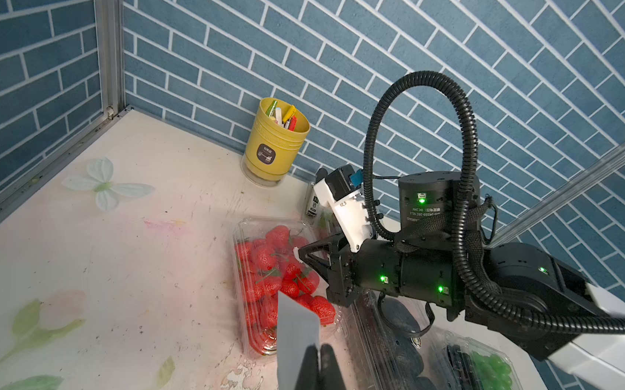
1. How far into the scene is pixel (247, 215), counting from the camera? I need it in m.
0.499m from the camera.
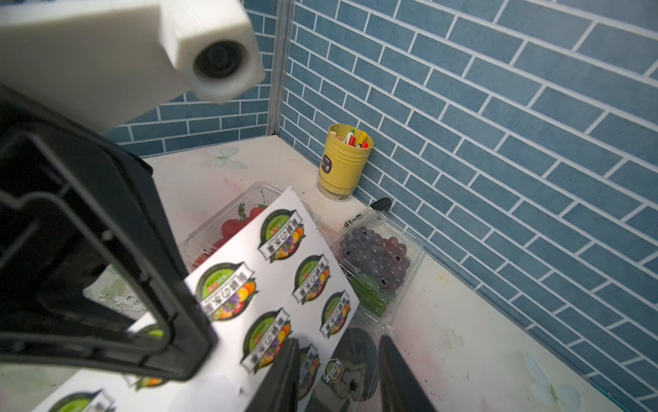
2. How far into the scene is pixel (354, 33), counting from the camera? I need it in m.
0.556m from the camera.
